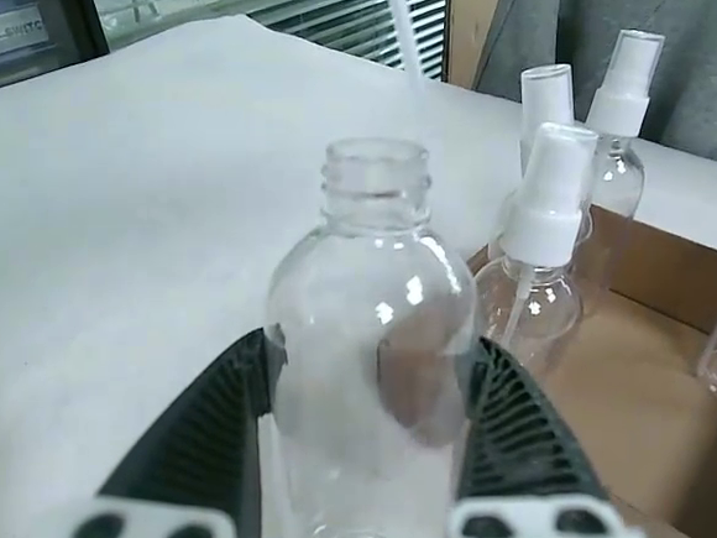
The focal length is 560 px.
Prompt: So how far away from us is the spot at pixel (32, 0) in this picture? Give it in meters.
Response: 0.627m

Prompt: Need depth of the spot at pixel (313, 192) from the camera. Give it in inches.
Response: 16.9in

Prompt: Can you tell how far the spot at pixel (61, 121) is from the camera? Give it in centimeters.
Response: 52.1cm

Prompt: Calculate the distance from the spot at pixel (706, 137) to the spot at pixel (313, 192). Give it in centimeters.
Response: 31.2cm

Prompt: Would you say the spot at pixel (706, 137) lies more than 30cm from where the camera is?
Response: Yes

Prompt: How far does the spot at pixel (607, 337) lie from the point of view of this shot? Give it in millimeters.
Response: 308mm

